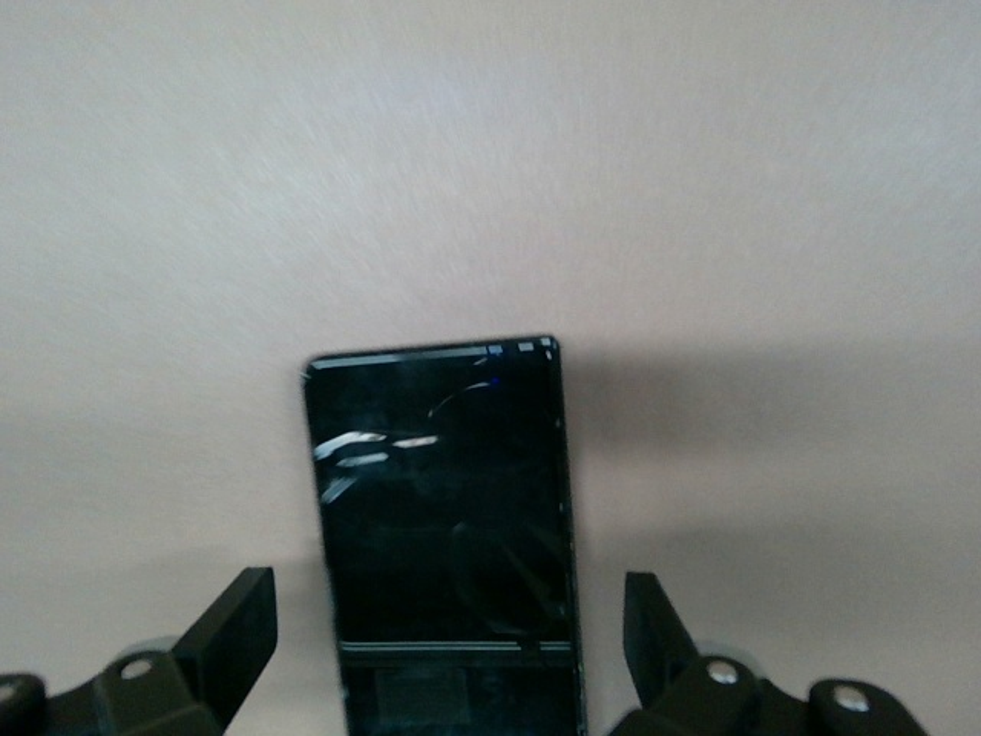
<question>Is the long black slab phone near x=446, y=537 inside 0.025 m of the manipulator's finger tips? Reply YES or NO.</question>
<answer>YES</answer>
